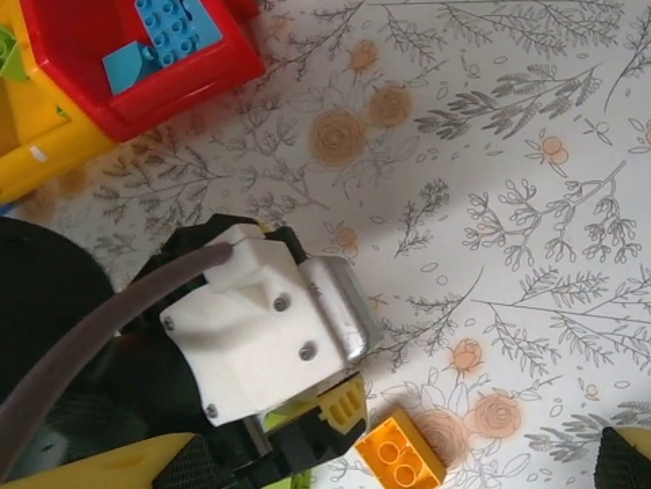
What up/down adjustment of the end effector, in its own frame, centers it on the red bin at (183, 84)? Up by 2.7 centimeters
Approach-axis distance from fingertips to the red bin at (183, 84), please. About 28.2 centimeters
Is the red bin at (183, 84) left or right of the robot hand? Left
